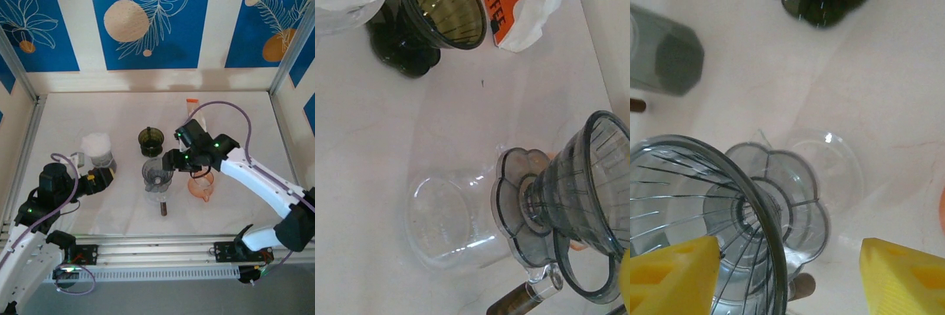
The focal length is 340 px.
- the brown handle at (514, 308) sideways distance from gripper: 2.3 inches to the right
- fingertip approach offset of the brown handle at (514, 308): 5.0 inches
